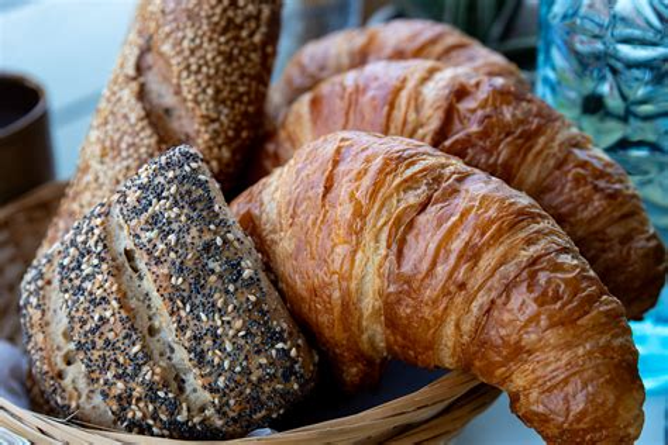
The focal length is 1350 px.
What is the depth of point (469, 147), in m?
0.49
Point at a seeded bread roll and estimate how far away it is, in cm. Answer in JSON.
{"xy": [162, 313], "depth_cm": 45.2}
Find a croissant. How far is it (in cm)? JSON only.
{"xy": [495, 151], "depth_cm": 48.4}
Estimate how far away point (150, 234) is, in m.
0.45
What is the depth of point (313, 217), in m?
0.45
